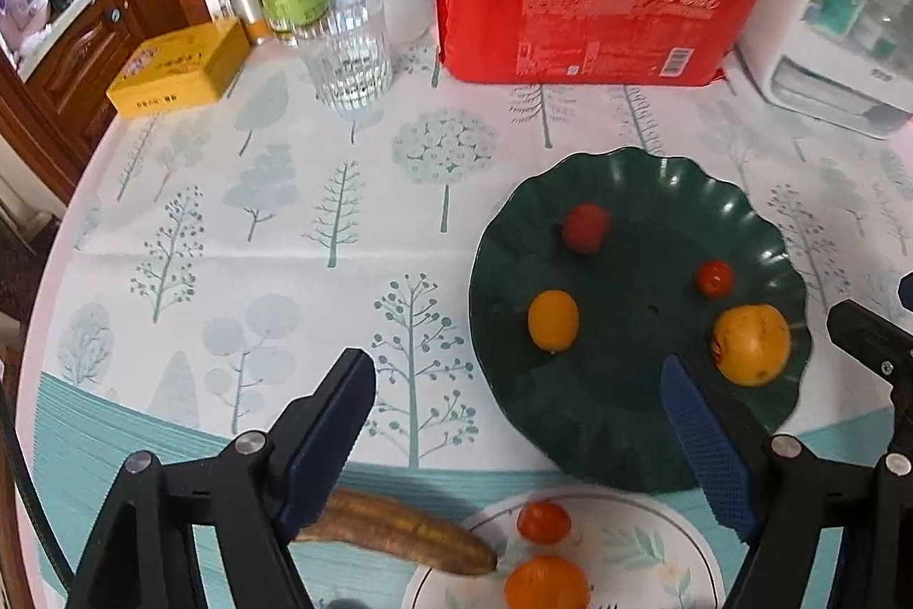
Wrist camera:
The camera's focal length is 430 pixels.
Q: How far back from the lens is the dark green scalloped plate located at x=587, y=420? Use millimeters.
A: roughly 241 millimeters
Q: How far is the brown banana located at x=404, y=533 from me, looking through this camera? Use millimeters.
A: roughly 185 millimeters
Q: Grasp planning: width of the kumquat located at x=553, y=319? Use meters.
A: roughly 0.031 meters
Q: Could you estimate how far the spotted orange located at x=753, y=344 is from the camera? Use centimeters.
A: roughly 22.1 centimeters
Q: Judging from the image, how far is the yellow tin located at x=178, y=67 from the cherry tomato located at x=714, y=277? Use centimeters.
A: roughly 54.7 centimeters
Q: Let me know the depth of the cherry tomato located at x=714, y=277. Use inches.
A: roughly 10.7 inches
